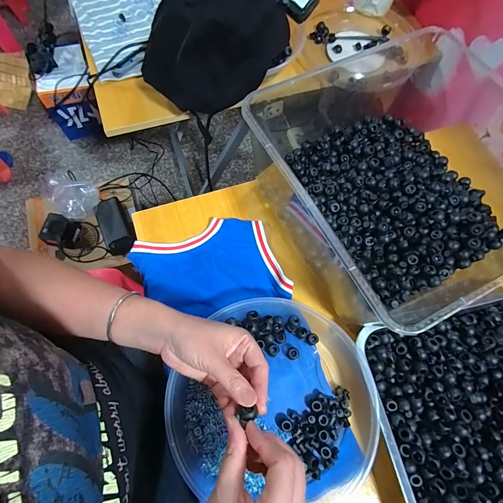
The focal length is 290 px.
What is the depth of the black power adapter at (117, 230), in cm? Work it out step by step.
Opposite edges: (107, 199), (126, 255)
Real size ≈ 16.0 cm
Size in pixels = √((126 - 107)² + (255 - 199)²) = 59 px
Distance from the camera = focal length · real size / size in pixels = 290 · 16.0 / 59 = 78.6 cm
